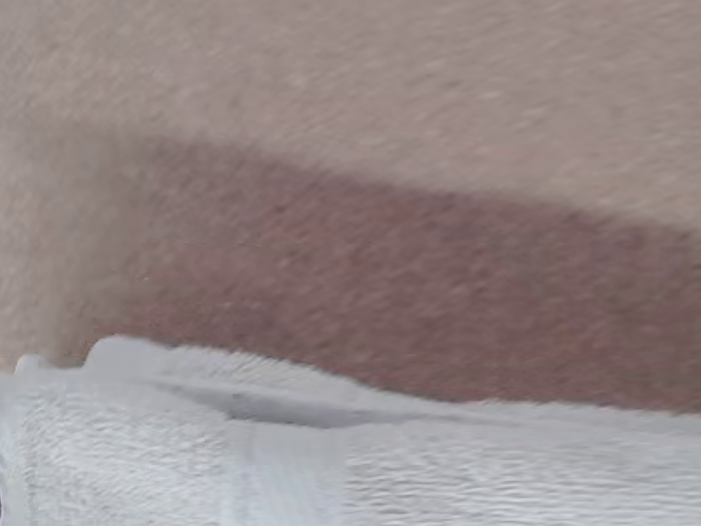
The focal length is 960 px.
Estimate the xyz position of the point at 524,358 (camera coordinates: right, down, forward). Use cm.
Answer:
(4.2, 2.3, 22.7)

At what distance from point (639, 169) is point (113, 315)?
0.445 feet

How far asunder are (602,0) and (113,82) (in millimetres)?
126

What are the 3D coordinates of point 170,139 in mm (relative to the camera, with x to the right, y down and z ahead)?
(-45, -30, 234)

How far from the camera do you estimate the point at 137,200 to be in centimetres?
23.4

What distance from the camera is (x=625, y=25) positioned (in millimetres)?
225

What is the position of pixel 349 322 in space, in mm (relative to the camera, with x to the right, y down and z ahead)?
(0, 14, 230)

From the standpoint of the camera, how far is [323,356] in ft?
0.757

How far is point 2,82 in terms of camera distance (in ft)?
0.782

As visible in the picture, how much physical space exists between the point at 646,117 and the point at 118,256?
136 millimetres

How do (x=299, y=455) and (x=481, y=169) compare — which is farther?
(x=481, y=169)

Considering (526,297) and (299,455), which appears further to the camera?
(526,297)

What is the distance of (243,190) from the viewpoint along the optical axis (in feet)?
0.762

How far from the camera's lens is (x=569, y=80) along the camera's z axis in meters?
0.227

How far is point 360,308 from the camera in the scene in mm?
230

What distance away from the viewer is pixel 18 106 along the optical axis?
0.780 feet

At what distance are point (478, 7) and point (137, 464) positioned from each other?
0.135 metres

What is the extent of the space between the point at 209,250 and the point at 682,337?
0.119m

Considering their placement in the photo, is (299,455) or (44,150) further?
(44,150)

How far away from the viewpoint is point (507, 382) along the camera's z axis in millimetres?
227

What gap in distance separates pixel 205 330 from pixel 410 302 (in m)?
0.050
